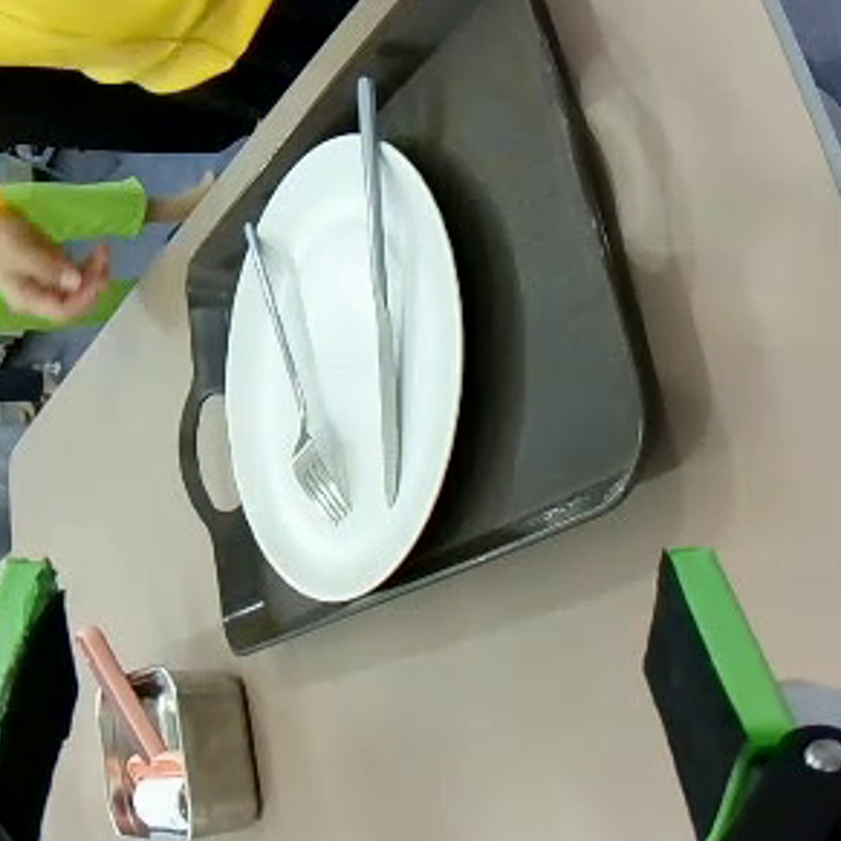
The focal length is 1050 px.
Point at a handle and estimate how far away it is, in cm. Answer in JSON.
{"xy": [128, 703], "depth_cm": 72.2}
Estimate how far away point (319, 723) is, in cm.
60.1
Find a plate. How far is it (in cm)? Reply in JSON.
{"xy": [313, 226], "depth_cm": 62.2}
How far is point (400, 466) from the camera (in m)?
0.520
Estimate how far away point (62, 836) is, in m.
1.072
